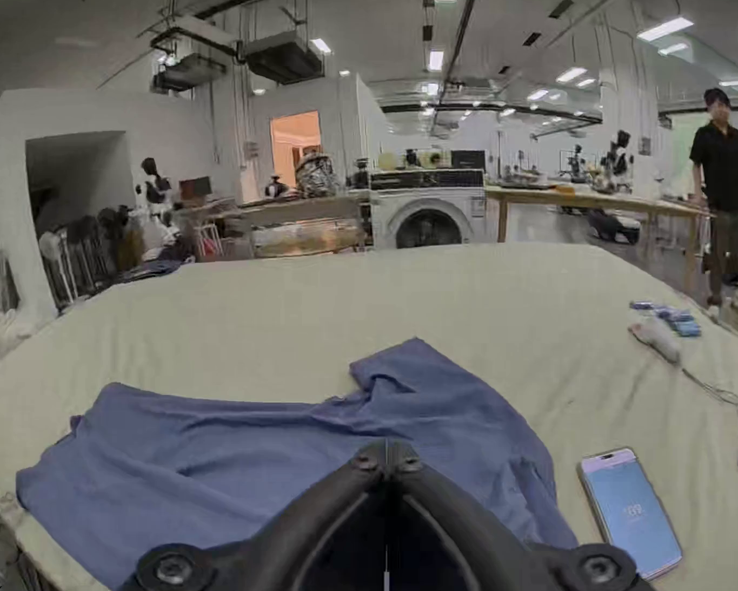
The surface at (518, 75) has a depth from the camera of 656.5 cm.
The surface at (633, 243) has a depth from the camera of 311.3 cm.
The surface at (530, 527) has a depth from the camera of 18.4 cm.
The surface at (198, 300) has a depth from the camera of 80.2 cm.
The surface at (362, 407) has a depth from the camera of 36.3 cm.
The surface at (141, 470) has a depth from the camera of 26.8 cm.
